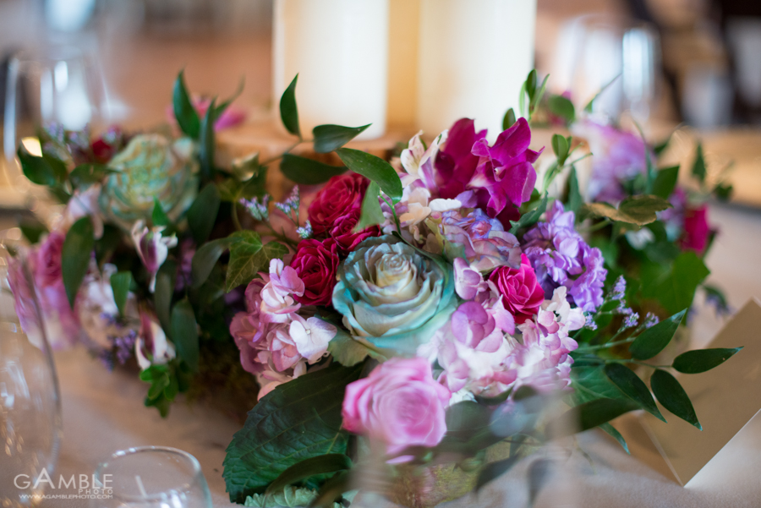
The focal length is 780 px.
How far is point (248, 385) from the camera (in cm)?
58.5
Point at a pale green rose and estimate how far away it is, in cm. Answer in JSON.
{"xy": [393, 294], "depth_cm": 43.9}
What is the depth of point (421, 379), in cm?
40.4
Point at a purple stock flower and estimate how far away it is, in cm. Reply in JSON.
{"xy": [566, 259], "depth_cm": 49.0}
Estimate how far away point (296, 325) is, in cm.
46.0
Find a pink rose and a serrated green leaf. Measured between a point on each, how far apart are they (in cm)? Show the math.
Pink rose: at (397, 405), depth ~ 39.4 cm
Serrated green leaf: at (288, 430), depth ~ 47.1 cm
Difference in the image plane ~ 7.1 cm
Depth difference = 47.1 - 39.4 = 7.7 cm
Total distance = sqrt(difference in the image plane**2 + depth difference**2) = sqrt(7.1**2 + 7.7**2) = 10.5 cm
